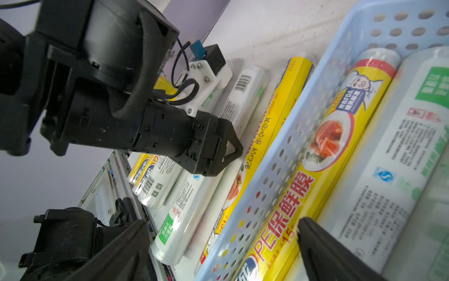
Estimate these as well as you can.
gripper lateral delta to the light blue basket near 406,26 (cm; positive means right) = 17.0
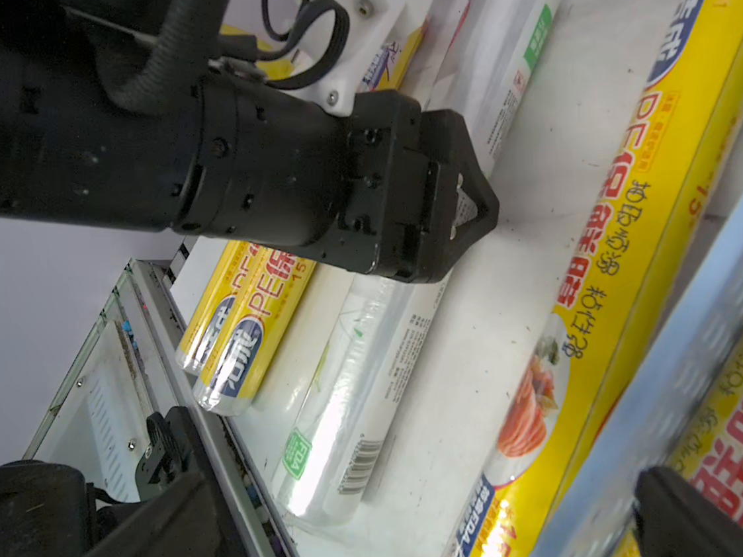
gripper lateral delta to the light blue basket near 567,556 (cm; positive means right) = 4.0
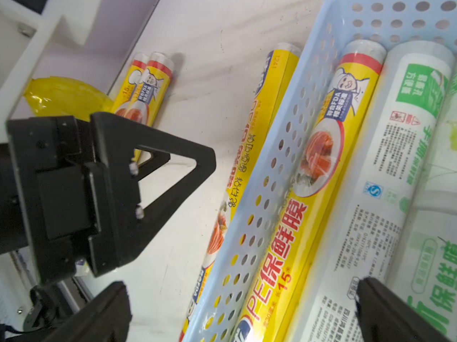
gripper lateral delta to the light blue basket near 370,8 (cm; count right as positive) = 10.3
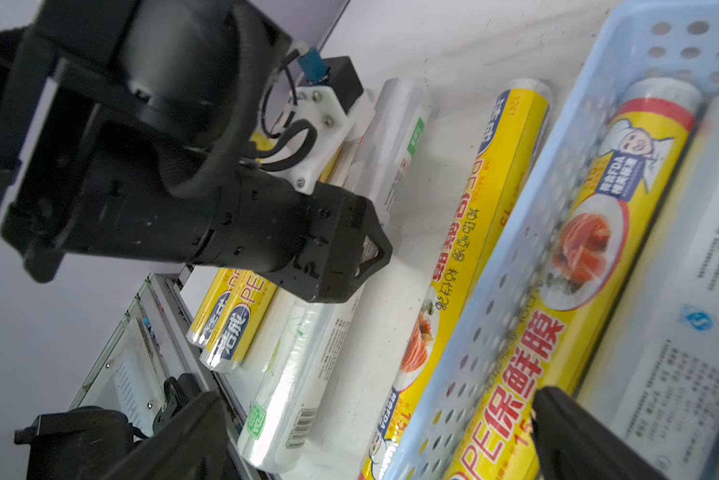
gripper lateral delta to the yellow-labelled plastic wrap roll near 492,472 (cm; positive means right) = 5.9
